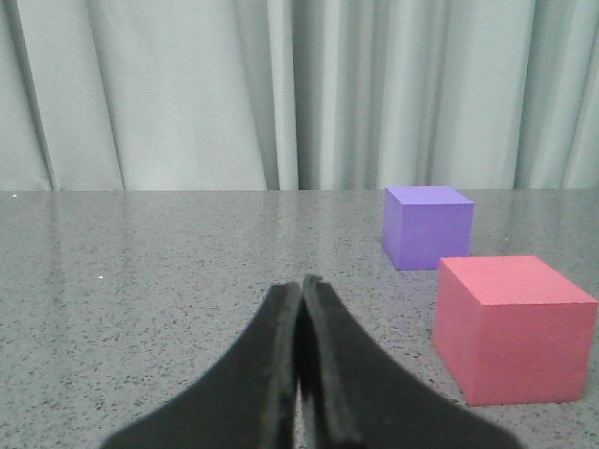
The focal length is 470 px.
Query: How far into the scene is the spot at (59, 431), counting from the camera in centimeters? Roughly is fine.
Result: Its depth is about 23 cm.
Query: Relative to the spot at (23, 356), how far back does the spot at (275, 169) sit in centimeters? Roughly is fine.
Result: 39 cm behind.
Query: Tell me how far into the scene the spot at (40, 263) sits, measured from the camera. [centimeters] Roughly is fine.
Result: The camera is 42 cm from the spot at (40, 263).
